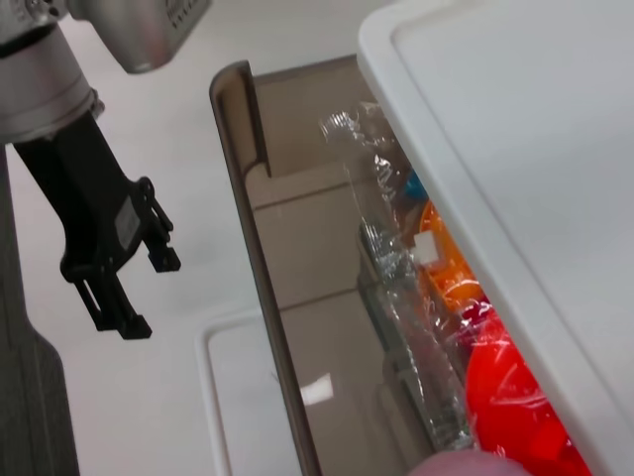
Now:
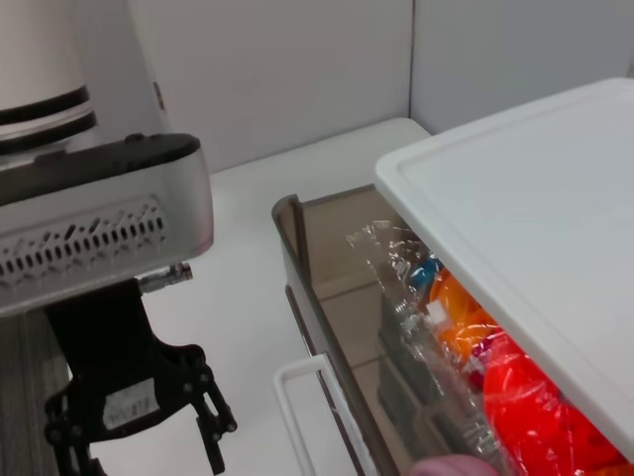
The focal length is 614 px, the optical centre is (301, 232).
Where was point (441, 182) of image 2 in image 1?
[455, 68]
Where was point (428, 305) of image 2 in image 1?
[416, 237]
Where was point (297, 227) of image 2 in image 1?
[247, 110]
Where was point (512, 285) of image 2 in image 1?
[532, 266]
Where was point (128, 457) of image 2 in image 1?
[76, 326]
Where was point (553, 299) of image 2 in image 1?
[589, 299]
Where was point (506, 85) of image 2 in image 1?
out of view
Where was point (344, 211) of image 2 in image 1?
[315, 91]
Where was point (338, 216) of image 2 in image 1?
[306, 97]
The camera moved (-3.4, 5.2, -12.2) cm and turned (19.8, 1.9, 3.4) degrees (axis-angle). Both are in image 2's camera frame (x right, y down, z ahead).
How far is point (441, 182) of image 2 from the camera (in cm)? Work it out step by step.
Same point in image 1: (455, 68)
Lens distortion: small
With the camera's turn undone = (455, 68) rotated by (-19.8, -1.9, -3.4) degrees = (425, 276)
Shift in y = 276 − 182 = 94 px
Pixels from centre = 276 − 232 = 44 px
Depth = (focal length × move down − pixels from centre × move ahead) / shift = (614 × 5.2 − 44 × (-12.2)) / 94 = (3192.8 − (-536.8)) / 94 = 3729.6 / 94 = 39.7 cm
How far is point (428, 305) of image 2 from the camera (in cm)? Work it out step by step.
Same point in image 1: (416, 237)
Lens distortion: small
With the camera's turn undone = (416, 237) rotated by (-19.8, -1.9, -3.4) degrees = (408, 451)
Shift in y = 451 − 305 = 146 px
Pixels from centre = 451 − 232 = 219 px
Depth = (focal length × move down − pixels from centre × move ahead) / shift = (614 × 5.2 − 219 × (-12.2)) / 146 = (3192.8 − (-2671.8)) / 146 = 5864.6 / 146 = 40.2 cm
